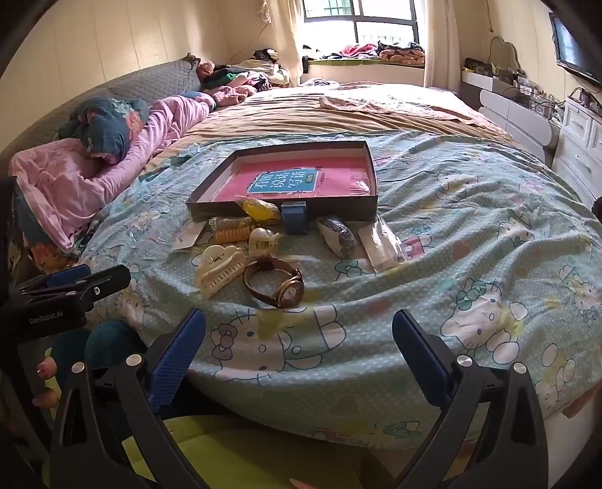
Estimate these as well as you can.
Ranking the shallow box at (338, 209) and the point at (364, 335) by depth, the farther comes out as the shallow box at (338, 209).
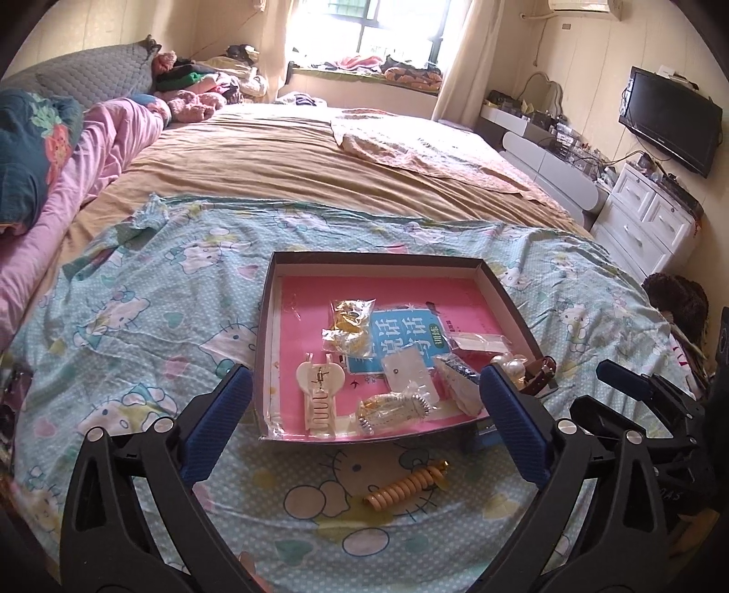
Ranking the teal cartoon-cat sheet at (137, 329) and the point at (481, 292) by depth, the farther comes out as the point at (481, 292).
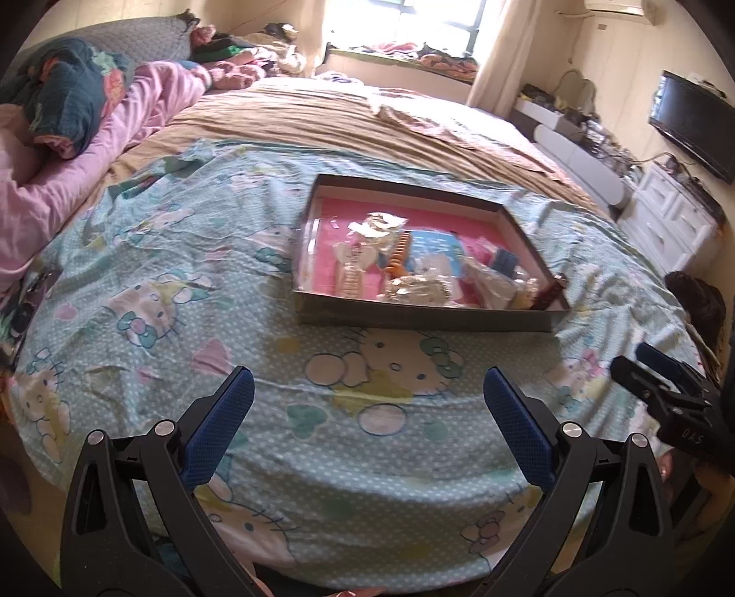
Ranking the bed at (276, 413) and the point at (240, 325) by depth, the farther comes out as the point at (240, 325).
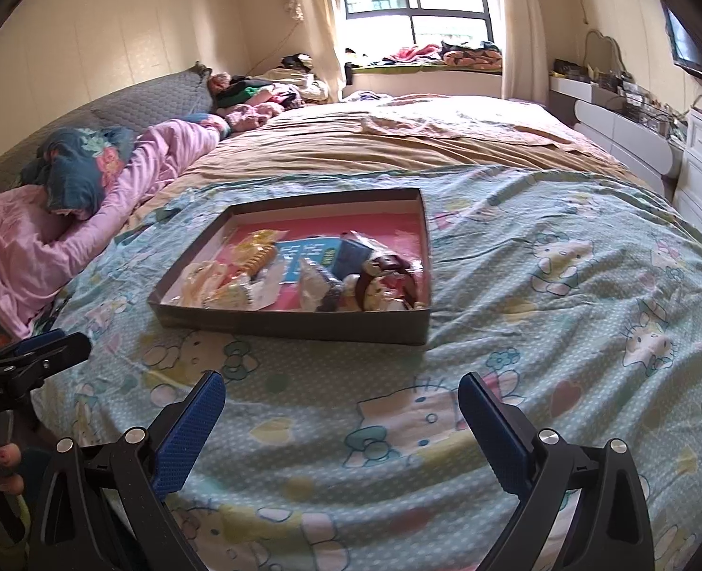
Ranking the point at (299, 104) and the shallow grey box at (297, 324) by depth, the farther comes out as the point at (299, 104).
